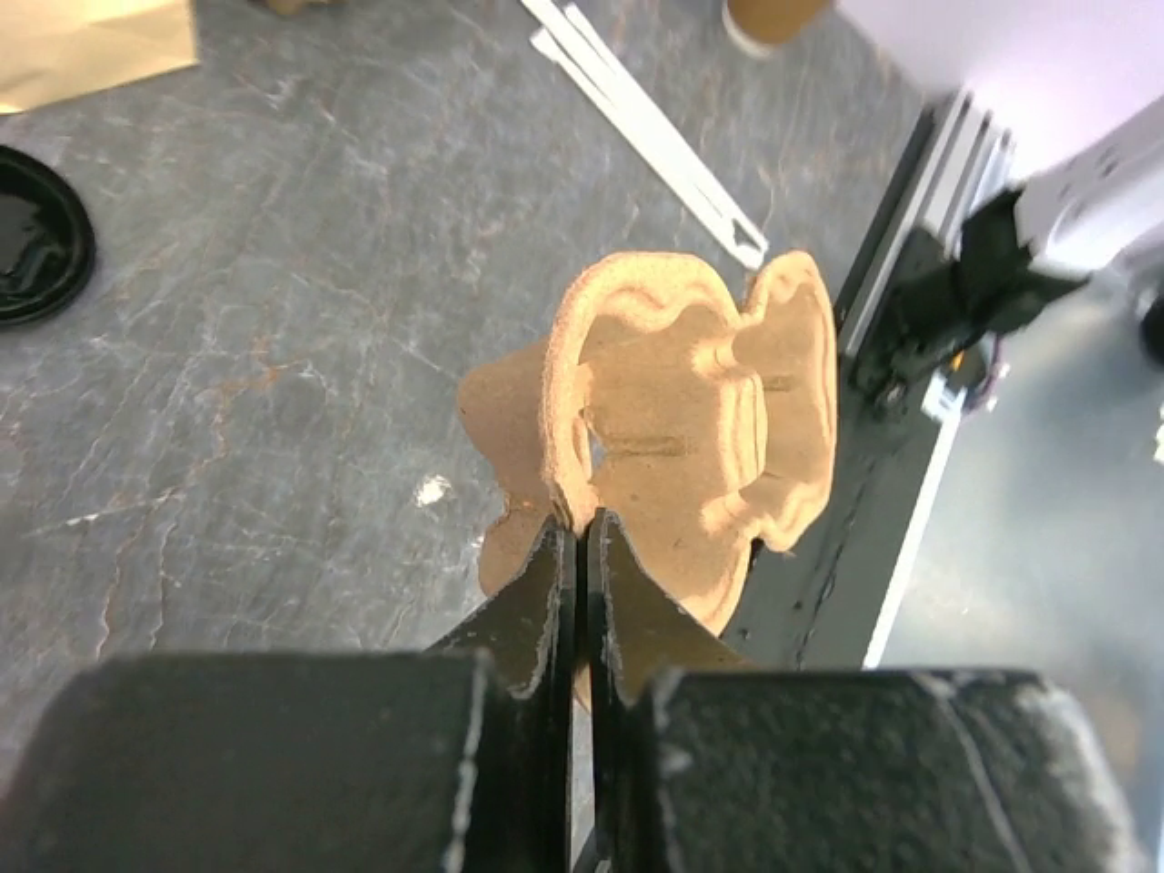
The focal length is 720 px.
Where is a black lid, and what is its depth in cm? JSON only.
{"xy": [46, 231], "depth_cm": 35.3}
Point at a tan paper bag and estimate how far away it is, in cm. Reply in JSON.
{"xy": [66, 46], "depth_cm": 35.3}
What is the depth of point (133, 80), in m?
0.400
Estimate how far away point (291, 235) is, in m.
0.418
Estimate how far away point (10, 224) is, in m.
0.346
